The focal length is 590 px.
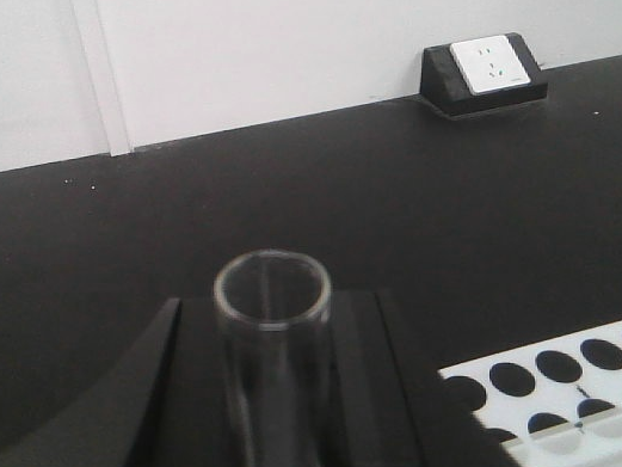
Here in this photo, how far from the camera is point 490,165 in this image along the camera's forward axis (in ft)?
2.265

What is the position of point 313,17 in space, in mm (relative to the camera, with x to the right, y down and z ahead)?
(3, -277, 741)

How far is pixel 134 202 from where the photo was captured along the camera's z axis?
2.124ft

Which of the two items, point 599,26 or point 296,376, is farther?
point 599,26

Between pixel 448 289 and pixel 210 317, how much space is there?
17.24 inches

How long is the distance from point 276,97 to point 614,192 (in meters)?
0.415

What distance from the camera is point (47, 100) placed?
685mm

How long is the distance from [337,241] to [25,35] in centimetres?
42.0

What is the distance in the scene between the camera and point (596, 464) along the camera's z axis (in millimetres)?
292

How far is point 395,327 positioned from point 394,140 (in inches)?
26.06

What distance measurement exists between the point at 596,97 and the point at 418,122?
252 mm

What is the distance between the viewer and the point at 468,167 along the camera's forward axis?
687mm

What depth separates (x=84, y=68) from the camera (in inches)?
26.67

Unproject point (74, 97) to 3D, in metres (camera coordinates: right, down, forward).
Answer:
(-0.287, -0.165, 0.694)

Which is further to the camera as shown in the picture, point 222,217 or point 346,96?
point 346,96

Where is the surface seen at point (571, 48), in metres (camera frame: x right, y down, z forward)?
(0.393, -0.281, 0.906)

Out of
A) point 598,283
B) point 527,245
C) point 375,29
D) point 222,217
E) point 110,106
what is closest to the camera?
point 598,283

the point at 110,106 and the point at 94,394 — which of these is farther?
the point at 110,106

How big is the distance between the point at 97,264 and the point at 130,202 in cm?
10.7

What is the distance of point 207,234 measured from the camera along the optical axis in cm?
59.5

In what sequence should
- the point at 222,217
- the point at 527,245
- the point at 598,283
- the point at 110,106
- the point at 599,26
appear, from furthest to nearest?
the point at 599,26 → the point at 110,106 → the point at 222,217 → the point at 527,245 → the point at 598,283

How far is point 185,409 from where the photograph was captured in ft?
0.288

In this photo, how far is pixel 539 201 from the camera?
24.70 inches
